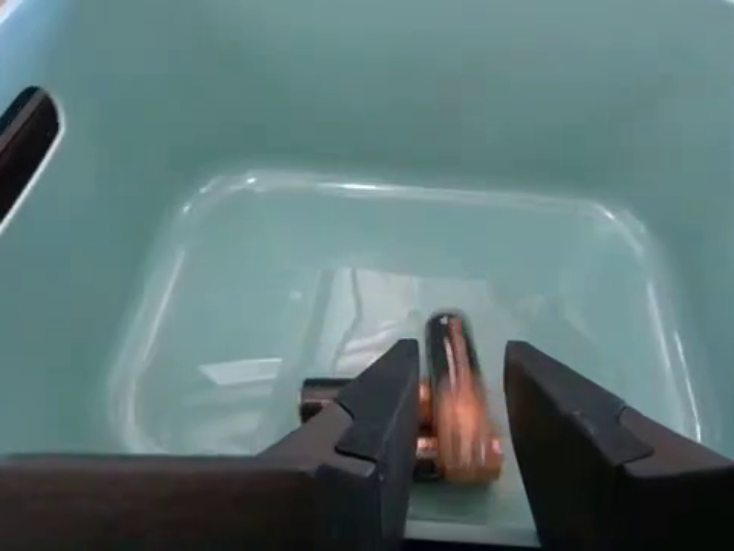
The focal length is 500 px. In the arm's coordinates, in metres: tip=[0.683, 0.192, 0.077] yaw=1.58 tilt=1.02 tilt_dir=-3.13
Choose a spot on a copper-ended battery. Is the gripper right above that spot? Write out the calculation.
Copper-ended battery: pixel (450, 401)
Where the gripper would land: (458, 400)
Gap right in the image: about -0.002 m
Gap up in the image: about 0.000 m
Image right, in the arm's axes = (cos(yaw), sin(yaw)) = (cos(1.58), sin(1.58)) = (-0.009, 1.000)
Image up, in the arm's axes = (-sin(yaw), cos(yaw)) = (-1.000, -0.009)
Move = gap right * image right + gap up * image up = -0.002 * (-0.009, 1.000) + 0.000 * (-1.000, -0.009) = (0.000, -0.002) m
Target = tip + move = (0.683, 0.192) + (0.000, -0.002) = (0.683, 0.190) m
Length of the move = sqrt(0.000^2 + (-0.002)^2) = 0.002 m
Lined up (within 0.02 m)? 0.002 < 0.02, so yes
